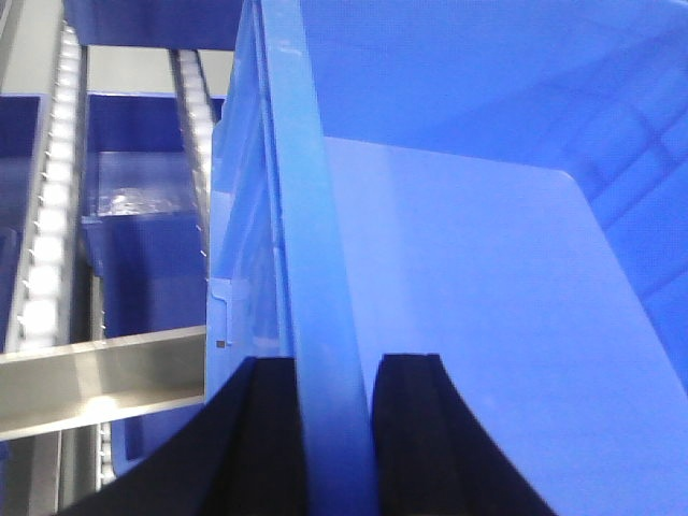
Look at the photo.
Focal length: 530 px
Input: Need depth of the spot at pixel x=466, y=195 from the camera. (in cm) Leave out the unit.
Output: 38.7
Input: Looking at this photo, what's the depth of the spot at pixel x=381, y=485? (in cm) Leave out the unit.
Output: 8.0
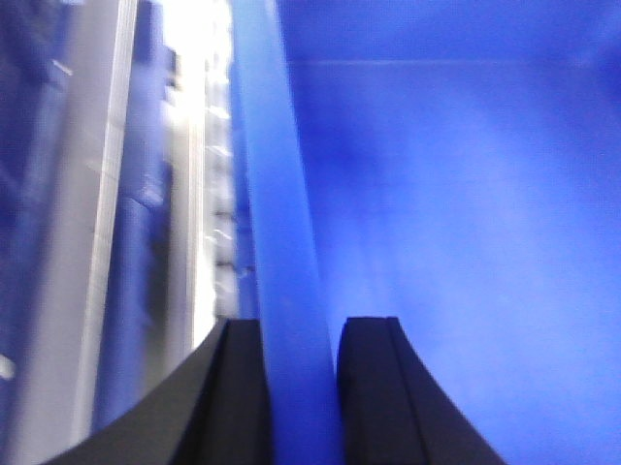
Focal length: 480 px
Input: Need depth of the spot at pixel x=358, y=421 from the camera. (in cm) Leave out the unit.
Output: 7.7
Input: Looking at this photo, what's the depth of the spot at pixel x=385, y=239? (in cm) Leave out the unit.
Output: 30.4
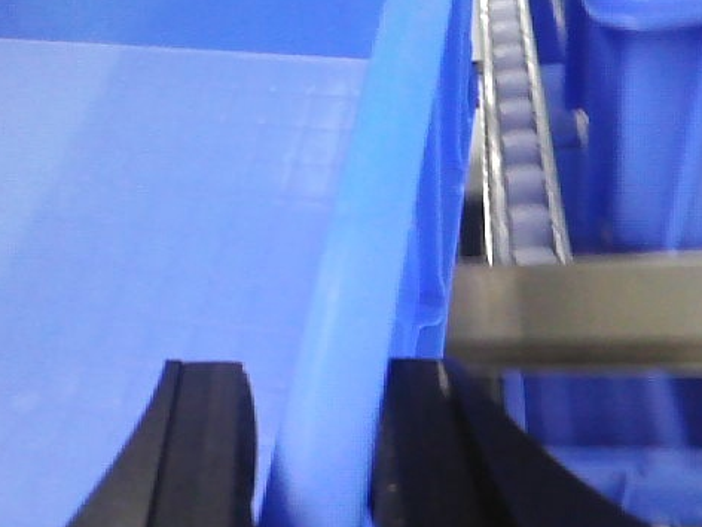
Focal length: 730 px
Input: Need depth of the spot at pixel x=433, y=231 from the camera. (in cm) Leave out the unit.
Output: 22.9
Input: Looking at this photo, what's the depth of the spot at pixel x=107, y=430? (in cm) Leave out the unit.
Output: 28.1
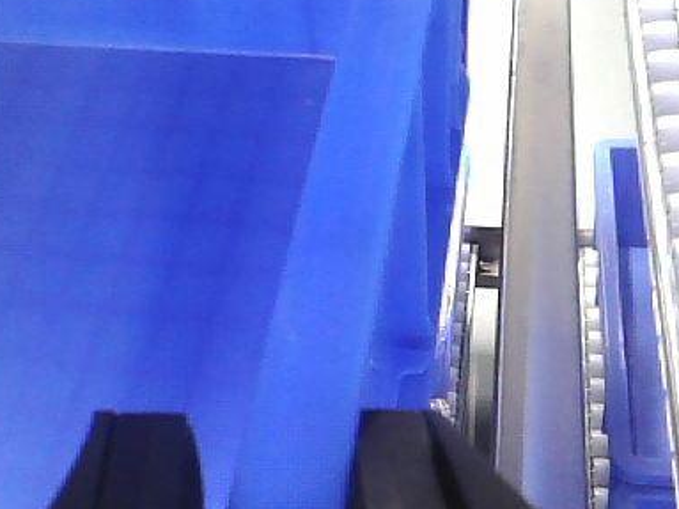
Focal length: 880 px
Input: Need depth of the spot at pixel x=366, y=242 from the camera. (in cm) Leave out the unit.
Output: 13.7
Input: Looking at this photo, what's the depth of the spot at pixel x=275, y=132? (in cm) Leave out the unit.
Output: 34.2
